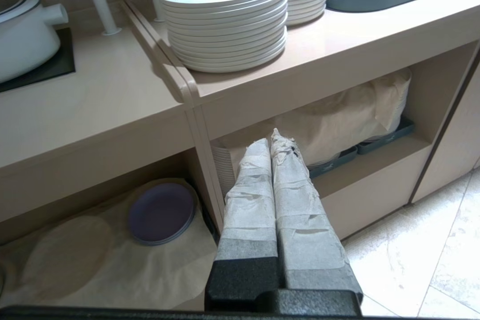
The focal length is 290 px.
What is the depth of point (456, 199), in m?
1.20
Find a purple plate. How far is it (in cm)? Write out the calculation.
Pixel: (161, 212)
Edges: (127, 229), (196, 196)
Apparent size = √((196 - 127)² + (229 - 196)²) = 76 px
True size ≈ 20.3 cm
Distance from the camera = focal length × true size / apparent size = 290 × 20.3 / 76 = 77.5 cm
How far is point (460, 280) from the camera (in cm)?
98.6
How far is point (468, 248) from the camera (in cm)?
105.9
